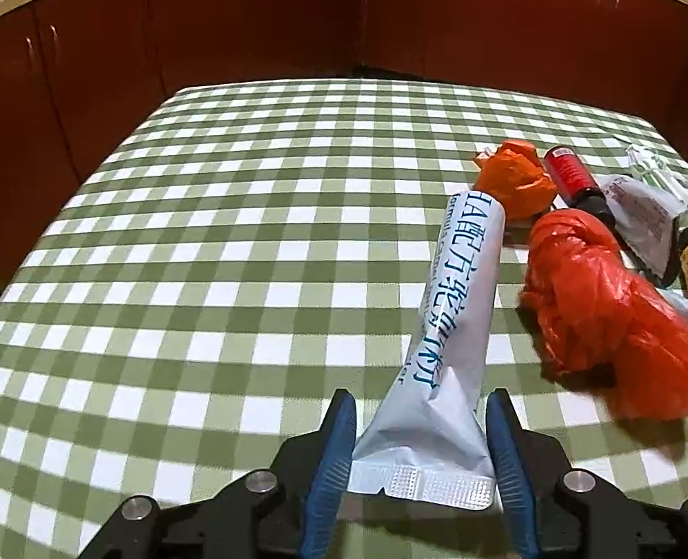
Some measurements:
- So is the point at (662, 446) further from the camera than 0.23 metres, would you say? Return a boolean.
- False
